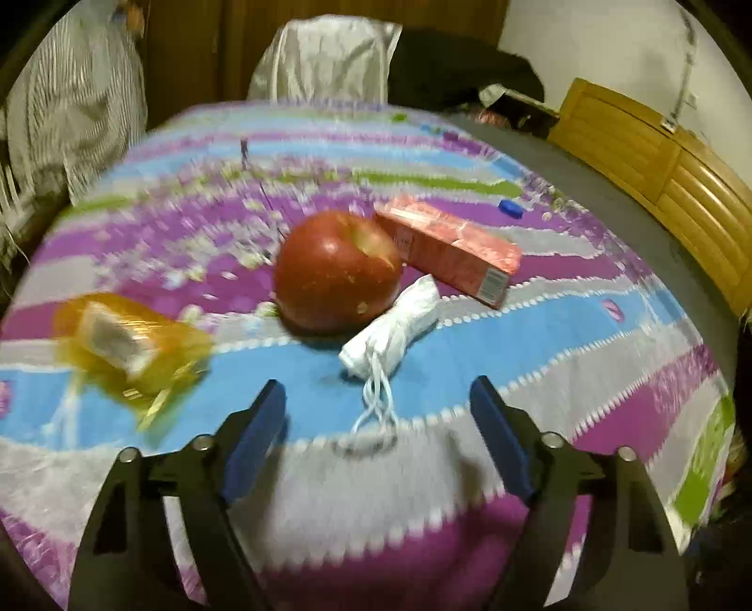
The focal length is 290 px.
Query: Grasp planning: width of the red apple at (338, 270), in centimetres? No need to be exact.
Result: 7 cm
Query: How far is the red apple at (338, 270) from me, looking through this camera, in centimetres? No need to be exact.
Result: 15 cm
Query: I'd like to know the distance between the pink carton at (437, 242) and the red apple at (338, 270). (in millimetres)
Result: 112 mm
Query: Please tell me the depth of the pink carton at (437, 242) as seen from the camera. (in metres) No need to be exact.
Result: 0.23 m
